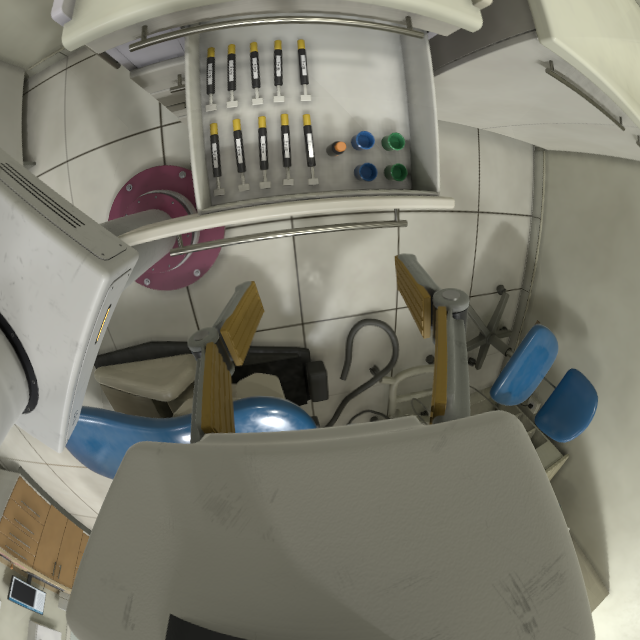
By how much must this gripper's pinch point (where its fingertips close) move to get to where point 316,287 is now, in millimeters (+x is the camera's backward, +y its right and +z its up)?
(-1005, -18, 119)

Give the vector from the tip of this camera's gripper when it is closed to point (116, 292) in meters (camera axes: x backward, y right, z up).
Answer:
(-0.056, -0.203, 0.011)

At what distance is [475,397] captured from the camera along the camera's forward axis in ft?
5.622

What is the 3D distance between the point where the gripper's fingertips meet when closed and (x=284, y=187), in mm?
326

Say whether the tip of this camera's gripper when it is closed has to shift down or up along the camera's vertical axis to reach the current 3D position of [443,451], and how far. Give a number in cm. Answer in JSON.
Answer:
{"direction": "down", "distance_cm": 3.9}

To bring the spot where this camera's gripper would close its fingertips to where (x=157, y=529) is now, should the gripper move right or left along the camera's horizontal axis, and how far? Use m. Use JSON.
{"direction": "left", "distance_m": 0.035}

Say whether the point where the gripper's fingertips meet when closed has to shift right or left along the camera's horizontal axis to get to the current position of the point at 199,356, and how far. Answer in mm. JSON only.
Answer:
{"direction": "left", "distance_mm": 63}

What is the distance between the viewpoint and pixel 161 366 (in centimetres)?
104.2

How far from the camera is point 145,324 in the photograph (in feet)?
3.537

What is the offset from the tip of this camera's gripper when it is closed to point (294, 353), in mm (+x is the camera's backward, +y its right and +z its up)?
(-1072, -116, -164)

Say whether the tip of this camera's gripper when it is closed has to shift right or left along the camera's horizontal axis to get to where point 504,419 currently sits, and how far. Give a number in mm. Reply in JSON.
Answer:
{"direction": "right", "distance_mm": 32}

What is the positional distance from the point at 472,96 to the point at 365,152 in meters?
0.482

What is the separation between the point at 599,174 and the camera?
0.723 meters

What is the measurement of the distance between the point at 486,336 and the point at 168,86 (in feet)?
5.377

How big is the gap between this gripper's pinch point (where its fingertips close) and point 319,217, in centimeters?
95.6

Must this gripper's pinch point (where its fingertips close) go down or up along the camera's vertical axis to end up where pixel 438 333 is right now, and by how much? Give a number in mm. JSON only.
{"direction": "down", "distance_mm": 21}

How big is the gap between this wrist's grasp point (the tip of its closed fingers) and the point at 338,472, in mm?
134

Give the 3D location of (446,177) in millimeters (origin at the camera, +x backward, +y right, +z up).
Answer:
(-1063, 560, 631)

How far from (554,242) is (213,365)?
171.5cm

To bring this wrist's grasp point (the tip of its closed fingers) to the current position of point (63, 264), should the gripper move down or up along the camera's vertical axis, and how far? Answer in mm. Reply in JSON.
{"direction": "up", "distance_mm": 30}
